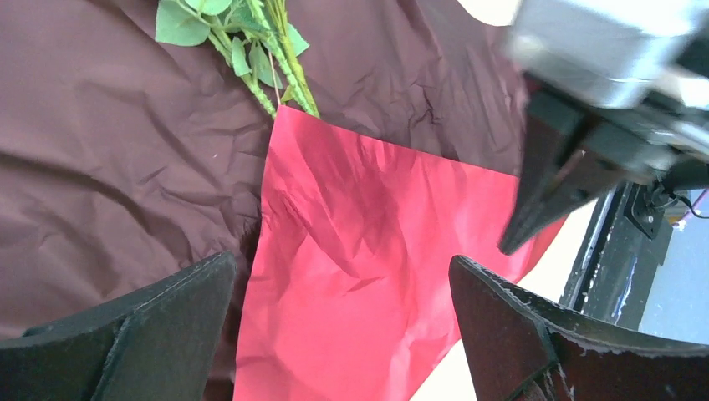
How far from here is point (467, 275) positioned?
12.4 centimetres

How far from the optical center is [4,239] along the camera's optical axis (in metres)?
0.19

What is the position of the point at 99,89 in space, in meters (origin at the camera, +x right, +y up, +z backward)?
(-0.159, 0.069, -0.219)

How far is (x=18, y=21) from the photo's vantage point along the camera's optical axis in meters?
0.20

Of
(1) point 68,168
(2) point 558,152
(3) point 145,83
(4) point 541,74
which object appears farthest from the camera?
(3) point 145,83

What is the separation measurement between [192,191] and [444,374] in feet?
0.88

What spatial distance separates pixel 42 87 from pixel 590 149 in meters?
0.29

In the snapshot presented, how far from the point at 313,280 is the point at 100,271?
13.5 centimetres

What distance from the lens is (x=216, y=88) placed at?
0.25 m

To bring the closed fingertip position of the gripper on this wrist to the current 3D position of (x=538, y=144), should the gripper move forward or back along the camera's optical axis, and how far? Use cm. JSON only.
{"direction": "forward", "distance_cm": 2.1}

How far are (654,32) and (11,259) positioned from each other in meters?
0.28

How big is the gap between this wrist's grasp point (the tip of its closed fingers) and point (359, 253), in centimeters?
14.7

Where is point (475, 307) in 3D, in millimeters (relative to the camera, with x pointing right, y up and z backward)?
(37, -34, -115)

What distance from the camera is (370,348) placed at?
0.970 ft

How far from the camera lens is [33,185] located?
0.653ft

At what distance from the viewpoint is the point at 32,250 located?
0.19 metres

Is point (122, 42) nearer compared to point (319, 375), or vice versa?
point (122, 42)

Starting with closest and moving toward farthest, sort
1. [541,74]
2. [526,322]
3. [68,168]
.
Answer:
[526,322]
[541,74]
[68,168]

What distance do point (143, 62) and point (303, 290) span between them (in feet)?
0.62

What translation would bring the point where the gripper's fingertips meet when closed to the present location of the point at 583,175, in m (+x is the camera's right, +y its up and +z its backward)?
(0.110, 0.036, -0.015)

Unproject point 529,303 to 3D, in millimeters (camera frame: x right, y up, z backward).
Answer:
(43, -26, -91)

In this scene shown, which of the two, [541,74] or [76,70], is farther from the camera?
[76,70]

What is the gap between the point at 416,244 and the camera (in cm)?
32.2

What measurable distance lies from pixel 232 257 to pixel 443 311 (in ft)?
0.79

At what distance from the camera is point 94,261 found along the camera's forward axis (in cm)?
20.5

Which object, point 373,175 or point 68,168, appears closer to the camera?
point 68,168

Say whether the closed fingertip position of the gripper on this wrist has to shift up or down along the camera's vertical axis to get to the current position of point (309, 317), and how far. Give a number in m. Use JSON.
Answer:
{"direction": "down", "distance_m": 0.063}
